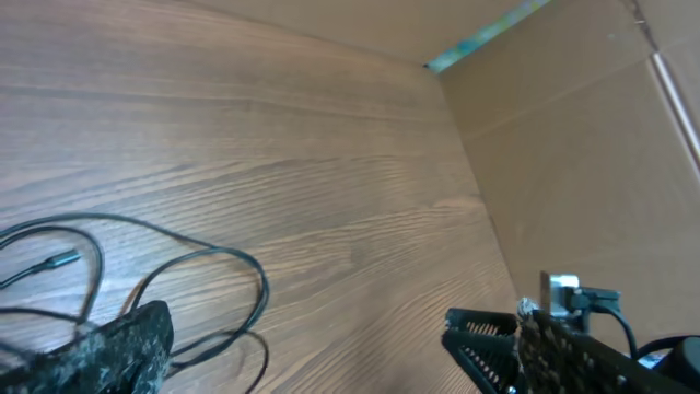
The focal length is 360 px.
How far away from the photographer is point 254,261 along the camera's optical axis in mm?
470

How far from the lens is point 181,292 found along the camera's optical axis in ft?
1.310

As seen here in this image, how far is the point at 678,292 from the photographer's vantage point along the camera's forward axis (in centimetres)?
70.5

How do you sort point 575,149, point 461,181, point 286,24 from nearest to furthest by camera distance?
point 286,24 → point 575,149 → point 461,181

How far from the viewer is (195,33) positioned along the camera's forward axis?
1.695 feet

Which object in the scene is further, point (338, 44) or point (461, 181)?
point (461, 181)

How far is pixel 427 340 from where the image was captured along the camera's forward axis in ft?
2.130

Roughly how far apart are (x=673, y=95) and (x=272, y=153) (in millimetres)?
766

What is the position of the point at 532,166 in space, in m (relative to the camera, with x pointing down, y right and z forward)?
(-0.075, 0.446, 0.873)

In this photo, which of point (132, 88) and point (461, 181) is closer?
point (132, 88)

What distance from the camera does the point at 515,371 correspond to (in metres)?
0.286

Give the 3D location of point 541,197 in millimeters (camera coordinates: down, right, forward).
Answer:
(0, 466, 864)

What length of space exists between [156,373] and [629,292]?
949 mm

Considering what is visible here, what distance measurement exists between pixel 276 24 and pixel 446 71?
1.820 feet

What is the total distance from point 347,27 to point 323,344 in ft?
1.908

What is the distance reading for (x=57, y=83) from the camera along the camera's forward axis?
37.9 centimetres

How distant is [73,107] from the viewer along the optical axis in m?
0.383
